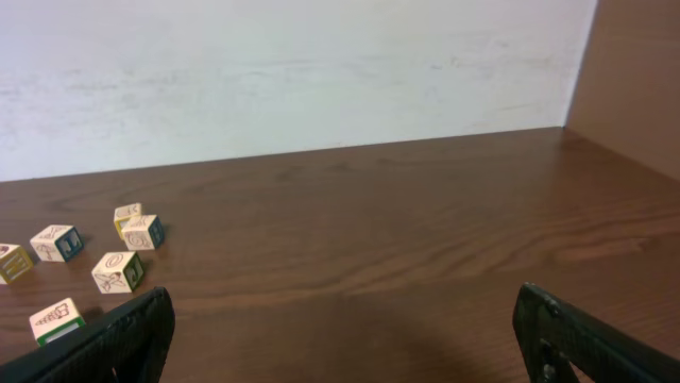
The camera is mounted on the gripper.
[request] Report the ball block at (57, 319)'s offset above or below the gripper's aim line in the end effector's frame. Answer in cm.
[reply] 13.9 cm down
[request] How much left-right adjustment before the fingers are lined up with the ball block at (57, 319)? Answer in cm.
[reply] 22.6 cm left
[request] Hey, is the O-marked block at (142, 232) within 20 cm of your fingertips right now? Answer yes or no.
[reply] no
[request] Distance of the ball block at (57, 319) from the lens? Answer in cm.
[reply] approximately 27.6 cm
